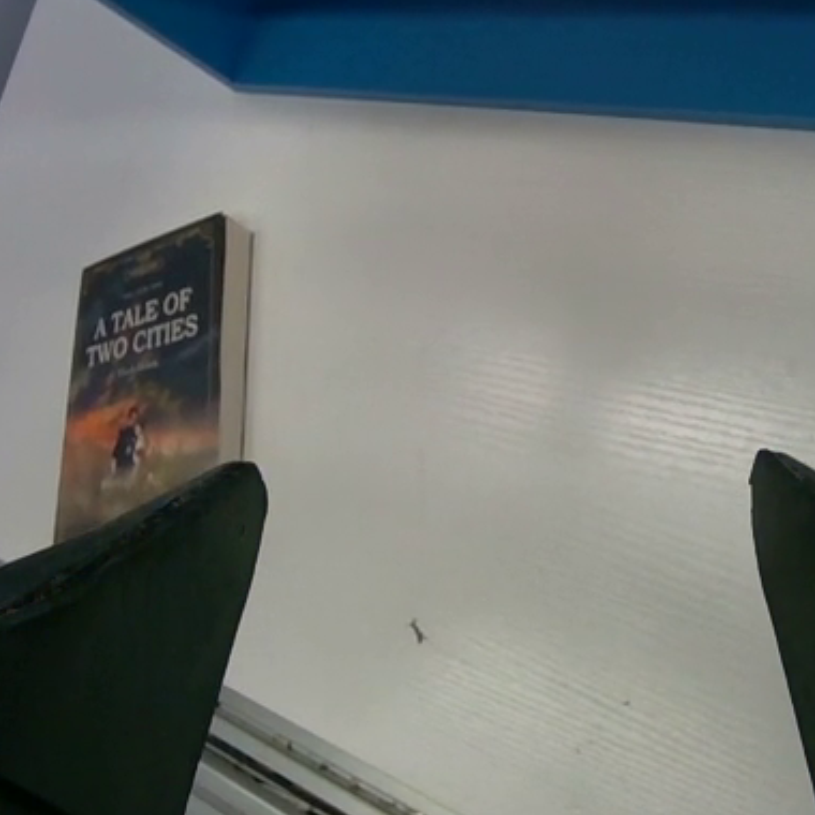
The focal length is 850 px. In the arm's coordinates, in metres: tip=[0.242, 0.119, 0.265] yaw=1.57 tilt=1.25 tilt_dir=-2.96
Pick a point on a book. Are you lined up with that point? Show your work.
Book: at (159, 348)
Spot straight below the gripper: (793, 576)
Gap right in the picture ≈ -0.365 m
Gap up in the picture ≈ 0.153 m
Picture right, in the arm's axes = (cos(yaw), sin(yaw)) = (cos(1.57), sin(1.57)) = (0.001, 1.000)
Picture up, in the arm's axes = (-sin(yaw), cos(yaw)) = (-1.000, 0.001)
Move = gap right × picture right + gap up × picture up = -0.365 × (0.001, 1.000) + 0.153 × (-1.000, 0.001) = (-0.153, -0.365) m
Goal = tip + move = (0.242, 0.119) + (-0.153, -0.365) = (0.089, -0.246) m
Distance to move = √((-0.153)² + (-0.365)²) = 0.396 m
Lined up (within 0.02 m)? 0.396 ≥ 0.02, so no
